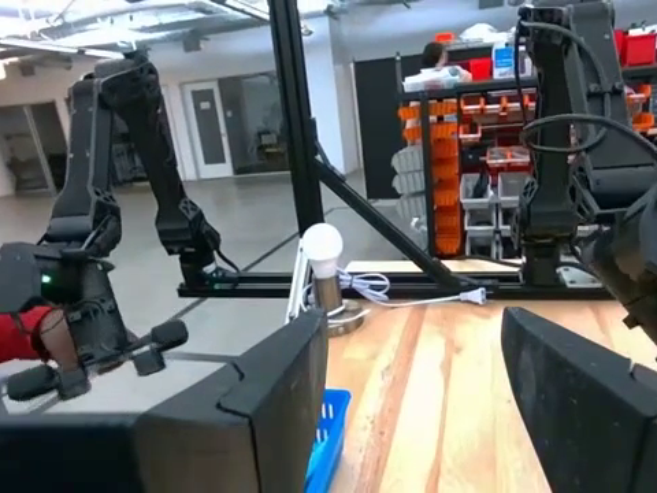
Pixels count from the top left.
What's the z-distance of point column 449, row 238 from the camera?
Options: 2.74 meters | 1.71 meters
2.74 meters

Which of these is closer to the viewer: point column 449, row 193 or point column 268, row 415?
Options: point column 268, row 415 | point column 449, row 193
point column 268, row 415

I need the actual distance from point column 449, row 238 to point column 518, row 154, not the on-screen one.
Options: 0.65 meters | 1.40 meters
0.65 meters

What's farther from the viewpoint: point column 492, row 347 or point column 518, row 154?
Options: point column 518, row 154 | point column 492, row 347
point column 518, row 154

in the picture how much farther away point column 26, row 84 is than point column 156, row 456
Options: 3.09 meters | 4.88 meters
4.88 meters

